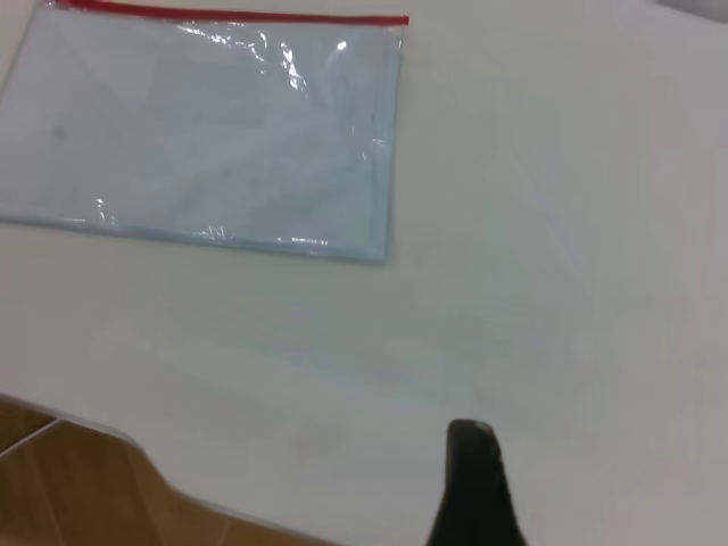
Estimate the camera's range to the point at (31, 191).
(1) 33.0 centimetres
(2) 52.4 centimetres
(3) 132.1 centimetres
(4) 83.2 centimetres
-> (2)
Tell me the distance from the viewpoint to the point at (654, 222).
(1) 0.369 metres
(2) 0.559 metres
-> (2)
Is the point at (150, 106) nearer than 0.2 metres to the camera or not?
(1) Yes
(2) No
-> (2)
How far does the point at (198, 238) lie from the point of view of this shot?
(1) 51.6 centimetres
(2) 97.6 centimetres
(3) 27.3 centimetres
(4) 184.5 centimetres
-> (1)
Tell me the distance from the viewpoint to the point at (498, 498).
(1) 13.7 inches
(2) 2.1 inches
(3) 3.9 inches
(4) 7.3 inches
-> (3)
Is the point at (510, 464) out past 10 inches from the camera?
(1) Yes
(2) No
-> (1)
